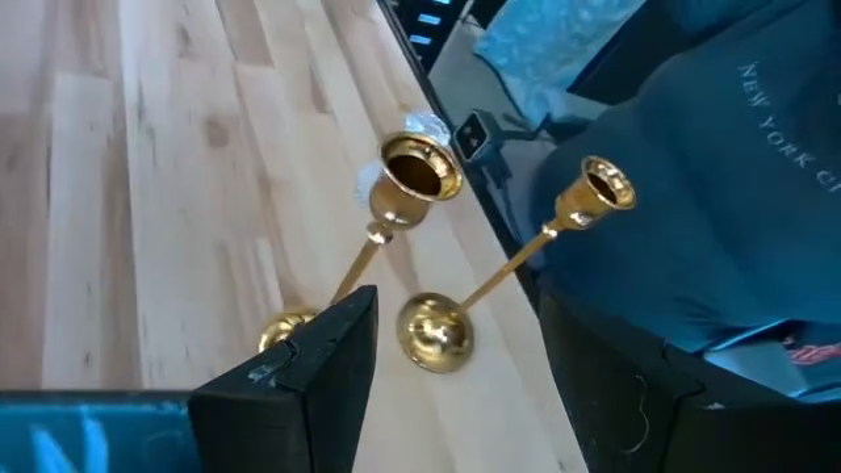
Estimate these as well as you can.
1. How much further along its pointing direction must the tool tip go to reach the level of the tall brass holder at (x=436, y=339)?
The forward offset of the tall brass holder at (x=436, y=339) from the gripper's fingertips along the approach axis is 19.4 centimetres.
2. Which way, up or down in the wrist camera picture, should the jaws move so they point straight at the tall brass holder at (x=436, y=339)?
In the wrist camera image, pointing straight at the tall brass holder at (x=436, y=339) requires the gripper to move down.
